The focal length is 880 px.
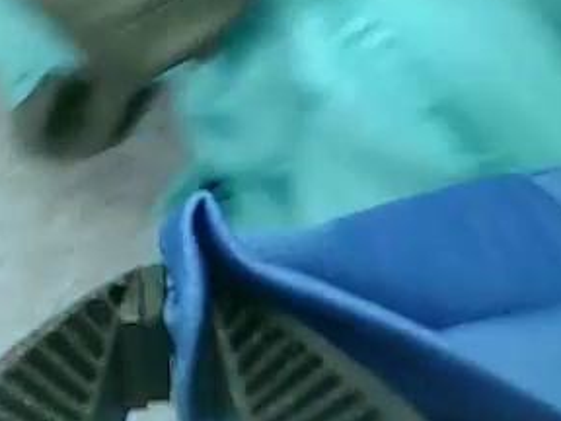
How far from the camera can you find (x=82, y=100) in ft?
0.821

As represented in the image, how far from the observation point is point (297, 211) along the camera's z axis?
226 mm

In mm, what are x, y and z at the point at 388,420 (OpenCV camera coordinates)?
(12, 23, 99)

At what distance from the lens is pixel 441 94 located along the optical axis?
0.681ft

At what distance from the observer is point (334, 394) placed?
0.104 m

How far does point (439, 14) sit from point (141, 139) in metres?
0.103

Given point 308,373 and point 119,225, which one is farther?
point 119,225

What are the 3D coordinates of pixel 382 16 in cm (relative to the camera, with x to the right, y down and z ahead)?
(2.5, -4.6, 21.0)

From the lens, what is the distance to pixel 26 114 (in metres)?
0.248

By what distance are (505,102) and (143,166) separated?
0.112 metres

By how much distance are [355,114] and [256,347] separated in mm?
105

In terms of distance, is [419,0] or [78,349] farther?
[419,0]

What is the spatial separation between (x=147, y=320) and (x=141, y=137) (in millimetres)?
154

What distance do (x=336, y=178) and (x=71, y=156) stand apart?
8.5 cm

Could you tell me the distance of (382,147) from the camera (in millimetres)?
208

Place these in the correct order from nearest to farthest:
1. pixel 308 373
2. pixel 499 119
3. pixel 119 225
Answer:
pixel 308 373 < pixel 499 119 < pixel 119 225

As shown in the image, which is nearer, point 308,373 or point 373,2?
point 308,373

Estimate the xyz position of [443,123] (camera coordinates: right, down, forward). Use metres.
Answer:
(0.038, -0.020, 0.208)

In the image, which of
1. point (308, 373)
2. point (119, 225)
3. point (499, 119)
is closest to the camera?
point (308, 373)

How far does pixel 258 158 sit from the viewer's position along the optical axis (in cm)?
22.9

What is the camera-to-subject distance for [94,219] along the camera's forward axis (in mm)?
270

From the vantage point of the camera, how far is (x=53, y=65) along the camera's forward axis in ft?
0.754
